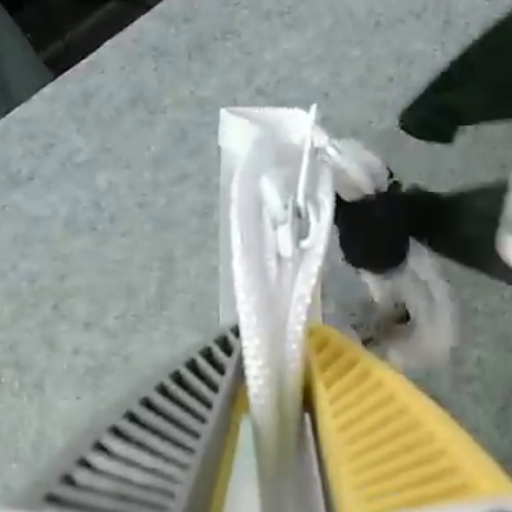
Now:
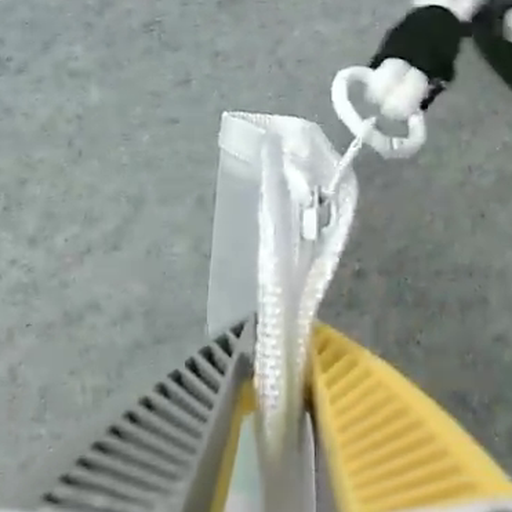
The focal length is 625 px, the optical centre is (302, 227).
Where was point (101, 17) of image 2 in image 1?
[88, 106]
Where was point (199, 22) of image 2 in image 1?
[176, 80]
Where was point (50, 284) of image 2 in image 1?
[113, 362]
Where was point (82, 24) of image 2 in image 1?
[74, 119]
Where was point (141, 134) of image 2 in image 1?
[154, 199]
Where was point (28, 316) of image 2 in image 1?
[102, 397]
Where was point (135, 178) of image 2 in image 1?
[160, 241]
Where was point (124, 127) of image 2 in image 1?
[137, 198]
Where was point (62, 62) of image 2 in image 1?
[67, 159]
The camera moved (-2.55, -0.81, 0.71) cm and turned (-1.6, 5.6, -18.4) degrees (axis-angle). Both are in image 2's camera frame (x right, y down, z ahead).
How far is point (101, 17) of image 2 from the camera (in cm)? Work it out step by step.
Match in image 1: (88, 106)
Lens distortion: small
Without the rotation = (88, 106) rotated by (1.6, -5.6, 18.4) degrees = (71, 9)
Shift in x = 71 - 101 = -30 px
Pixels from centre = 71 - 302 = -231 px
Depth = (focal length × move right - pixels from centre × move ahead) / shift = (625 × (-2.55) - (-231) × 0.71) / (-30) = (-1593.75 - (-164.01)) / (-30) = -1429.74 / (-30) = 47.7 cm
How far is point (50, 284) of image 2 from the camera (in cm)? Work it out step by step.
Match in image 1: (113, 362)
Lens distortion: small
Without the rotation = (113, 362) rotated by (1.6, -5.6, 18.4) degrees = (14, 270)
Shift in x = 14 - 50 = -36 px
Pixels from centre = 14 - 302 = -288 px
Depth = (focal length × move right - pixels from centre × move ahead) / shift = (625 × (-2.55) - (-288) × 0.71) / (-36) = (-1593.75 - (-204.48)) / (-36) = -1389.27 / (-36) = 38.6 cm
